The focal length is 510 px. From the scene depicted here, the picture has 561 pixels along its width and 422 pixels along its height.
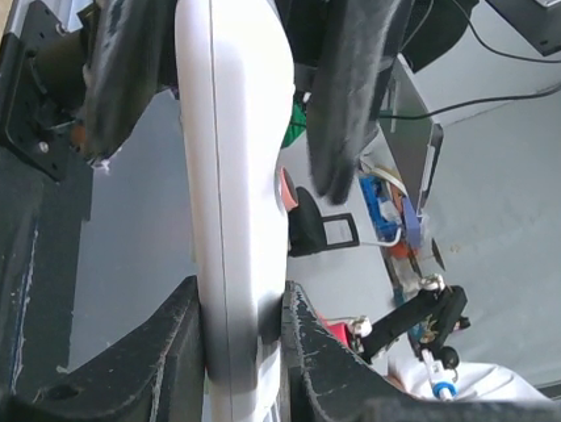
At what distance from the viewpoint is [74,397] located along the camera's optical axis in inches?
2.65

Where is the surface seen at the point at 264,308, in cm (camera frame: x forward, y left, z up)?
(12.2, 0.4, -2.3)

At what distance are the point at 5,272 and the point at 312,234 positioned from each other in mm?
1886

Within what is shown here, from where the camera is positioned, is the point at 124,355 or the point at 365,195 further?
the point at 365,195

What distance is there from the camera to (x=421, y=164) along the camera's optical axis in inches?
30.07

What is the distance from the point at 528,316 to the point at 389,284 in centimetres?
68.6

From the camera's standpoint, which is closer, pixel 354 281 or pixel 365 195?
pixel 354 281

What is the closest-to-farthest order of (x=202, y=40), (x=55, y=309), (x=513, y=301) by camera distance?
(x=202, y=40) → (x=55, y=309) → (x=513, y=301)

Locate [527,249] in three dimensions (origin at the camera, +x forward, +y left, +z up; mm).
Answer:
(2611, -1255, -193)

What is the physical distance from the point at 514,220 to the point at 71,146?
8.608 ft

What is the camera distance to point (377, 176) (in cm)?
288.2

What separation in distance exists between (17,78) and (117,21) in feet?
1.255

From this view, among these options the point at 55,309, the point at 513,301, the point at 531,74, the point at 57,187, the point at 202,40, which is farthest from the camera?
the point at 531,74

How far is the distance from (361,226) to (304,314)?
2.610 m

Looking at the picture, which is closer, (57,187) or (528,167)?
(57,187)

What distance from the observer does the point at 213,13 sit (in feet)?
0.280

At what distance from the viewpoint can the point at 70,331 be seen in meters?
0.395

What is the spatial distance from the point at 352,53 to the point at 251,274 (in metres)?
0.054

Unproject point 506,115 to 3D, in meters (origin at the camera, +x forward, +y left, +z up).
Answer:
(2.930, -1.294, 0.549)

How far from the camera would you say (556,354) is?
7.864ft

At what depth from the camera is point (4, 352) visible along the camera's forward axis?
33.1 cm

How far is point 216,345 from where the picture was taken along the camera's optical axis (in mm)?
124

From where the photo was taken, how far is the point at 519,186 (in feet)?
9.014
